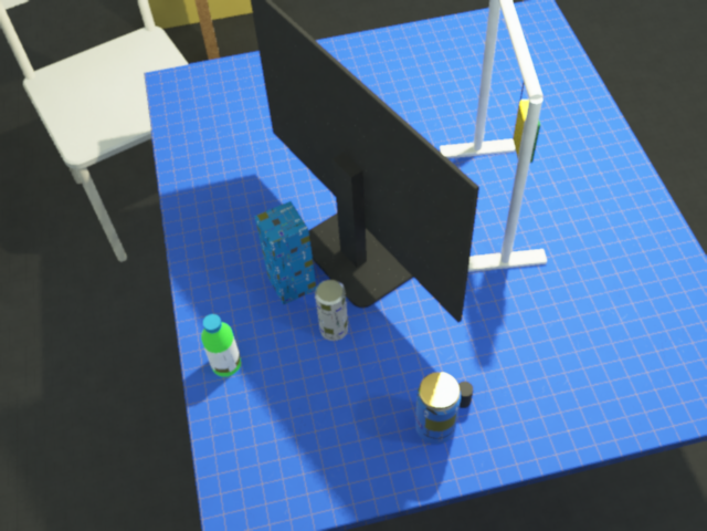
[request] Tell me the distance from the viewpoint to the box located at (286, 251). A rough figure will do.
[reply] Approx. 5 feet
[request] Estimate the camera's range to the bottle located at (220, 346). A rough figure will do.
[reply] Approx. 5 feet
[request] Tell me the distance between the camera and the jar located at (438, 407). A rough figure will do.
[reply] Approx. 4 feet
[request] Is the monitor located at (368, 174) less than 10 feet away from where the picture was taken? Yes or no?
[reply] Yes
